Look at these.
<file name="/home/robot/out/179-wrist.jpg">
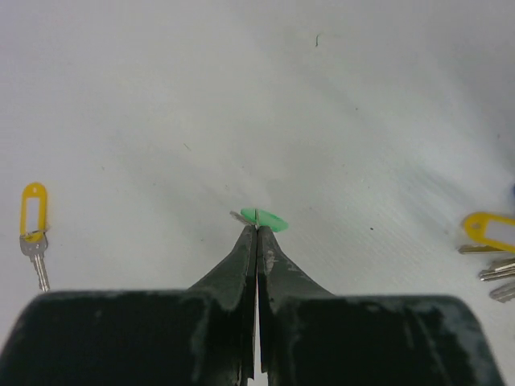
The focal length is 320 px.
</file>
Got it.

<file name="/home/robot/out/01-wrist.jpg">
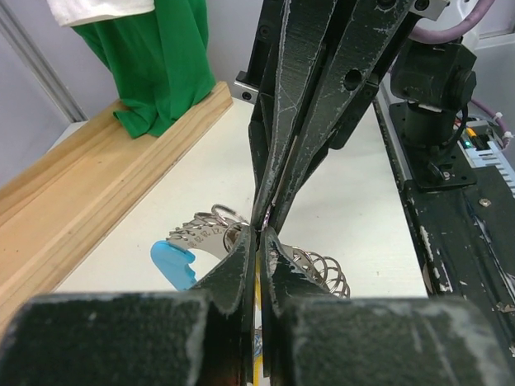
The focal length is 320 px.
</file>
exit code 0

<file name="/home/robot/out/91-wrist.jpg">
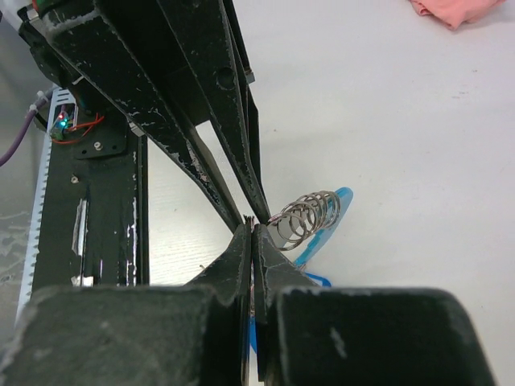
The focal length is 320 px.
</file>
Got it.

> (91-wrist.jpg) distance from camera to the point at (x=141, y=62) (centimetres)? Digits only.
11.8
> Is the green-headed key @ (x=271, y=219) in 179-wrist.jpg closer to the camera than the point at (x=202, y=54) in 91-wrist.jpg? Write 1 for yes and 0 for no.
0
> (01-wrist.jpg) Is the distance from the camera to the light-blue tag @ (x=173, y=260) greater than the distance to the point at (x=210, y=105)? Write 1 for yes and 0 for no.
0
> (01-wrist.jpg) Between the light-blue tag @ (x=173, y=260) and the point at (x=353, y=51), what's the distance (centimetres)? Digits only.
15.4
